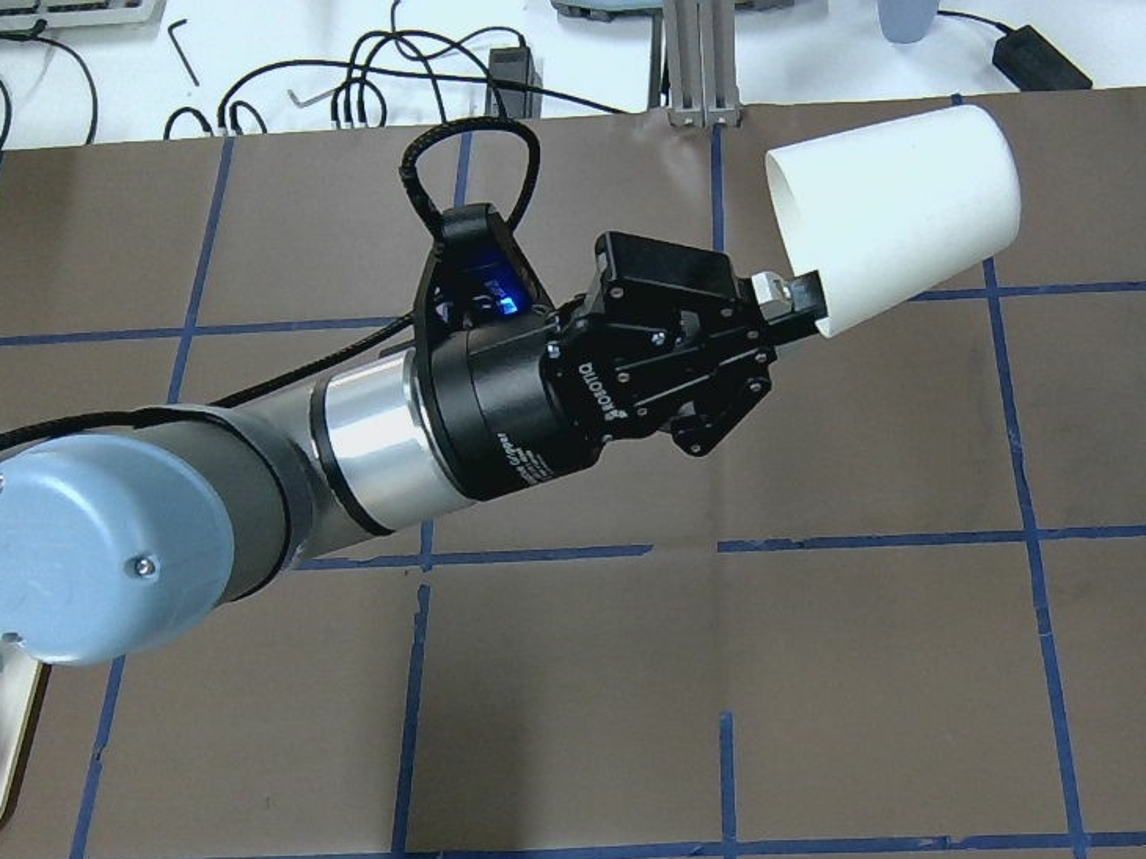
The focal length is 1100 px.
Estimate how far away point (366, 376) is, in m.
0.475
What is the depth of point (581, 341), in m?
0.451
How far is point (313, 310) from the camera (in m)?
1.002
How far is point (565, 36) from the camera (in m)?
1.236
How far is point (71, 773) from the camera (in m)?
0.837
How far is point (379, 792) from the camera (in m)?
0.817
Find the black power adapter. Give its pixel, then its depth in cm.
(1033, 63), 115.2 cm
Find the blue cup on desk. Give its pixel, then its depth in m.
(903, 21), 1.180 m
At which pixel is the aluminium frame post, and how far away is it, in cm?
(702, 35), 97.1 cm
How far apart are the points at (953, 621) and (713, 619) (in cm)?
18.6
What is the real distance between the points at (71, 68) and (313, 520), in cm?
112.5
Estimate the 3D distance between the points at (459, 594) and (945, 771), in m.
0.401
